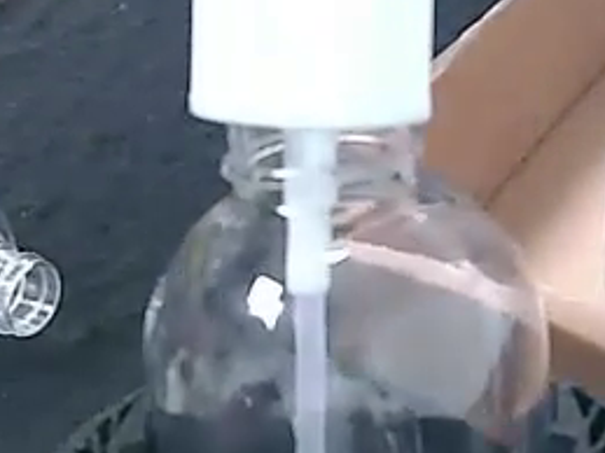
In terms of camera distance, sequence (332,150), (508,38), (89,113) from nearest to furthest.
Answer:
1. (332,150)
2. (508,38)
3. (89,113)

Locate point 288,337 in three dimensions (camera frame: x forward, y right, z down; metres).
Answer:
(0.101, -0.001, 0.011)

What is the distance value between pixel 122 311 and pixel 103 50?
98 millimetres

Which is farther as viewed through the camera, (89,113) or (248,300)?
(89,113)

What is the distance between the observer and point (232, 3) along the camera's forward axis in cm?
9.6

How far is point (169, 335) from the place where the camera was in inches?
4.42

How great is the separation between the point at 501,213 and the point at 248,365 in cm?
16.0

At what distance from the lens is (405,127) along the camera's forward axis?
10.0 centimetres

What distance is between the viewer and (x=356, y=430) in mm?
101

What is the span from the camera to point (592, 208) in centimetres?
24.8

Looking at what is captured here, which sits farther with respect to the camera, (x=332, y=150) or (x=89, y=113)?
(x=89, y=113)

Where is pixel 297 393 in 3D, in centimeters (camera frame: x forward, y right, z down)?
(10.1, 0.0, 1.6)

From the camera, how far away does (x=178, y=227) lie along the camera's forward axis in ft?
0.877

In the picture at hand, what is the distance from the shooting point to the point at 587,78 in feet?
0.901

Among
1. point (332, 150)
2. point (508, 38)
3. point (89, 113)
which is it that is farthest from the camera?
point (89, 113)

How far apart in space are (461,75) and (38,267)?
10.2 centimetres

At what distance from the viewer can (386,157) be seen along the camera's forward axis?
0.100 meters

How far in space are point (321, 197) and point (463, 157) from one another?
5.74 inches

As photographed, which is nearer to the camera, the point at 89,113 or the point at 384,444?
the point at 384,444

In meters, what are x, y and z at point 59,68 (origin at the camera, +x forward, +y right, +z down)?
(0.316, -0.071, -0.046)

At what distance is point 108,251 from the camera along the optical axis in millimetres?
267

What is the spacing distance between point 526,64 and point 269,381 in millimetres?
165
